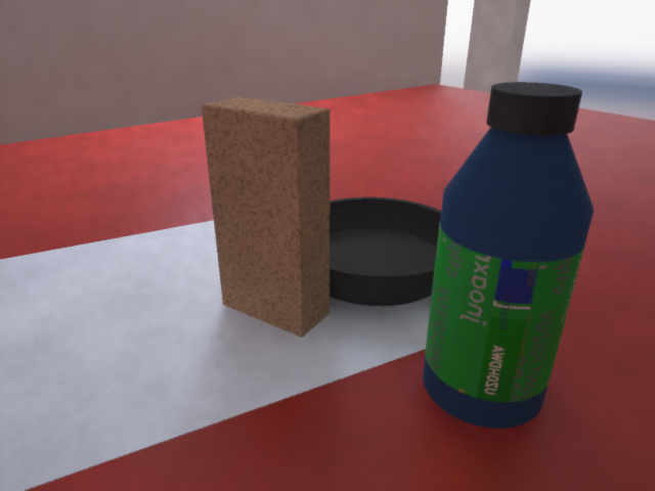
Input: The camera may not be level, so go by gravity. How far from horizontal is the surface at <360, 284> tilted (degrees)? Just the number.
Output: 79
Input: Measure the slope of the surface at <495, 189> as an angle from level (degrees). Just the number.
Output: 62
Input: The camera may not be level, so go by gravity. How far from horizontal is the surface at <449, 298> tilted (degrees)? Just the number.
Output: 90
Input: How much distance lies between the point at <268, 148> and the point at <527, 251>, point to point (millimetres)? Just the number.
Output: 121
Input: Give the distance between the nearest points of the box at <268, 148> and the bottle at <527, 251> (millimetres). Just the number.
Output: 63
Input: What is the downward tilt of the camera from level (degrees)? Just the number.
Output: 27
